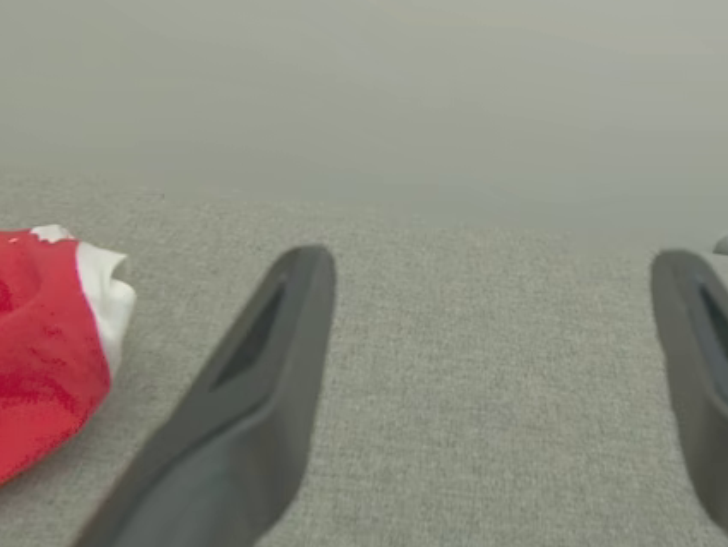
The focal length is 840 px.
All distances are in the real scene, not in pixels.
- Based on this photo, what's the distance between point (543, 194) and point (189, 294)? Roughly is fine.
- 44 cm.
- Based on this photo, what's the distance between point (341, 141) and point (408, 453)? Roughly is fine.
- 49 cm.
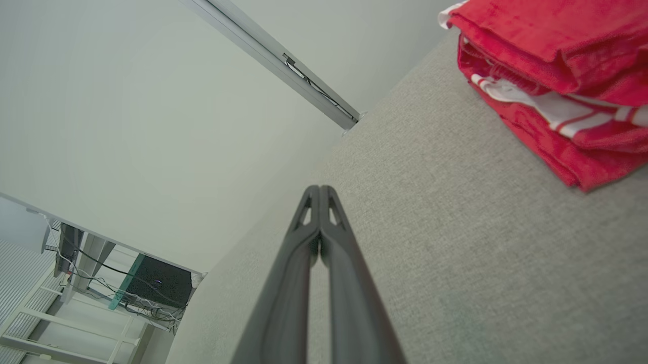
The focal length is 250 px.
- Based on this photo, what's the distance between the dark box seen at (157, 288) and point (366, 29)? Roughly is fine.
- 201 cm.
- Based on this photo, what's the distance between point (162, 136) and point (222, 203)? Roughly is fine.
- 30 cm.
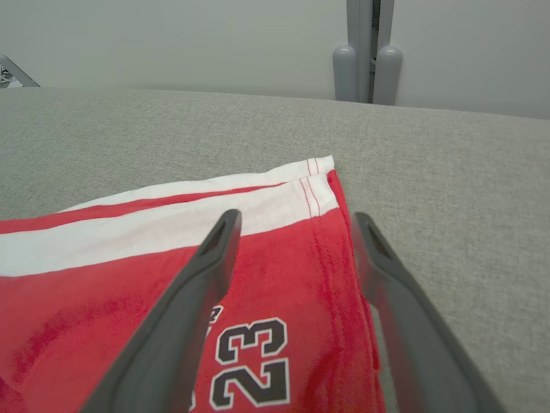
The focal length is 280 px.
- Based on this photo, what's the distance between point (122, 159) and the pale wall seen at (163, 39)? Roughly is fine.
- 43 cm.
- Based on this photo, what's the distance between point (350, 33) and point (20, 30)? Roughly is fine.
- 80 cm.
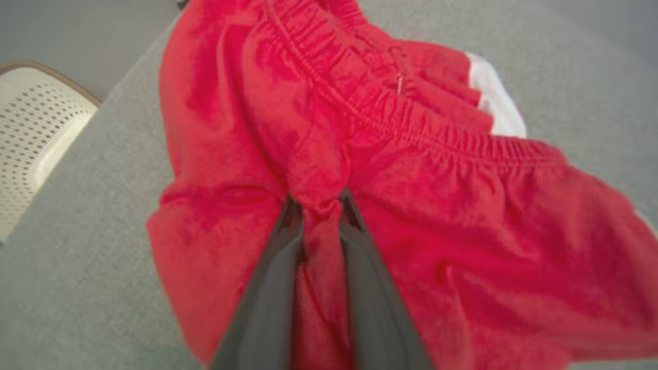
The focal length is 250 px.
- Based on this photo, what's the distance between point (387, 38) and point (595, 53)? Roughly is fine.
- 15 cm.
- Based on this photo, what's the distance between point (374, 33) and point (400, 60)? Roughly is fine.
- 3 cm.
